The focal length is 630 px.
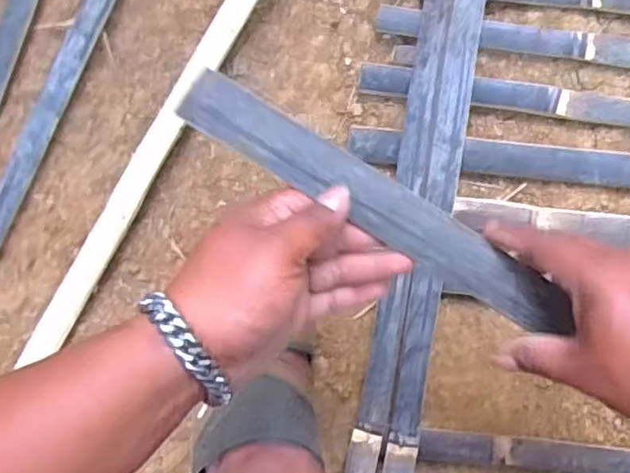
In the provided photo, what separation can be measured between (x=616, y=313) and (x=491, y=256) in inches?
3.41

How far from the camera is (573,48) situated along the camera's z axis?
0.53 metres

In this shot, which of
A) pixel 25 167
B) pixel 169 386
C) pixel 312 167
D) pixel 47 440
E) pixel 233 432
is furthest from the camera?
pixel 25 167

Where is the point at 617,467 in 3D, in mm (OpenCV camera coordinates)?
(256, 196, 510)

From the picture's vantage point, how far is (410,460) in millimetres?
536

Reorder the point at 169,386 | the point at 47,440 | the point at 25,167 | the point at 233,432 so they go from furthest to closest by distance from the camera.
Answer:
the point at 25,167 → the point at 233,432 → the point at 169,386 → the point at 47,440

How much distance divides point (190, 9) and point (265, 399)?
35.0 centimetres

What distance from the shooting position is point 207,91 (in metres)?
0.36

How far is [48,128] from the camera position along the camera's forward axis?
0.59m

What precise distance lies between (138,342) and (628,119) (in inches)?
17.22

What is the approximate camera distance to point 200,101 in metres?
0.36

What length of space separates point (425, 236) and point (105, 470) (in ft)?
0.66

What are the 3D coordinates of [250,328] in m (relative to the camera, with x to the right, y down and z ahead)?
(-0.030, 0.044, 0.316)

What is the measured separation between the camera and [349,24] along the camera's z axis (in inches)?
22.72

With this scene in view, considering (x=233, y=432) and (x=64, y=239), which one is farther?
(x=64, y=239)

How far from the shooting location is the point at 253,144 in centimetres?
36.9

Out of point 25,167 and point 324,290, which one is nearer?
point 324,290

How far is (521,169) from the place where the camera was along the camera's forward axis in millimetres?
537

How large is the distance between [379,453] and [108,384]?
12.39 inches

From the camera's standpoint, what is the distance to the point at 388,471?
0.54m

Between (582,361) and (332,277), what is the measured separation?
15.1 centimetres

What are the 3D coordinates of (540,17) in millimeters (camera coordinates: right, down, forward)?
(202, -198, 540)

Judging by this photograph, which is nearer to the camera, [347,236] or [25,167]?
[347,236]
